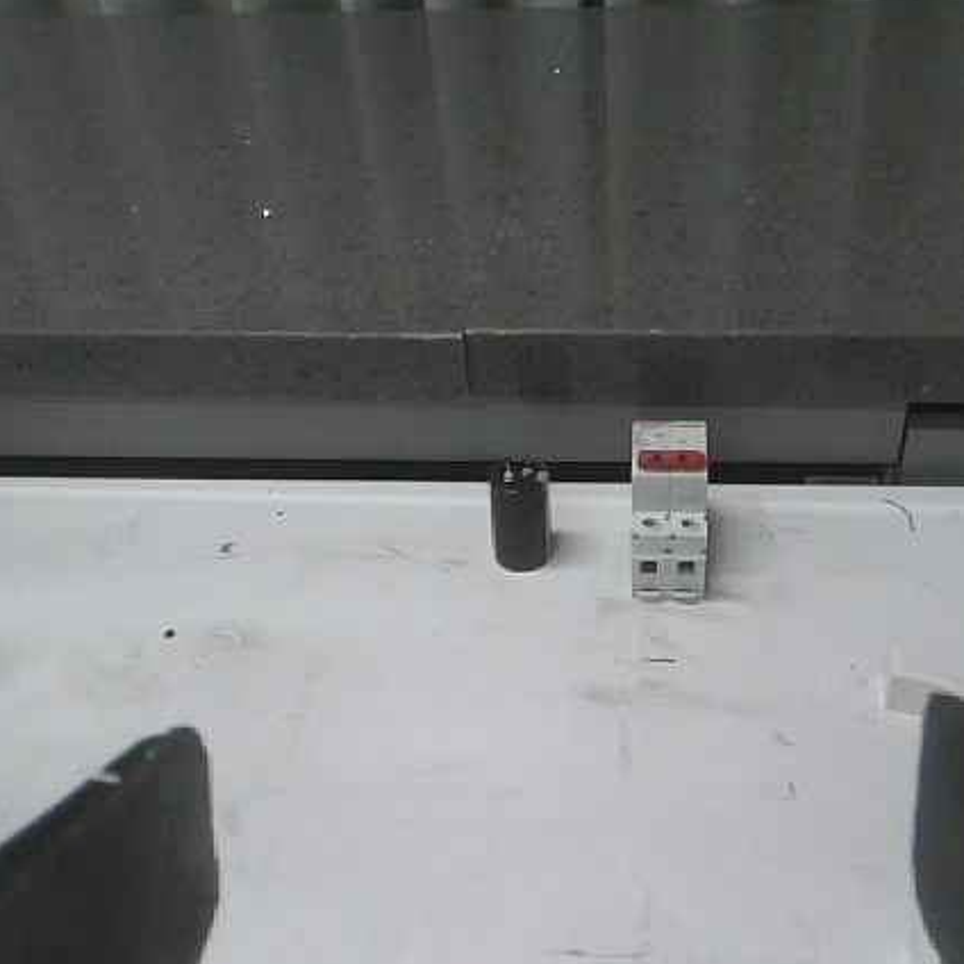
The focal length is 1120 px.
Operator question: is the breaker at pixel (667,458) on the right of the gripper?
A. Yes
B. No
A
Ignoring left-right and up-down, how far ahead of the fingers along the gripper's axis is the breaker at pixel (667,458)?
A. 745mm
B. 398mm
B
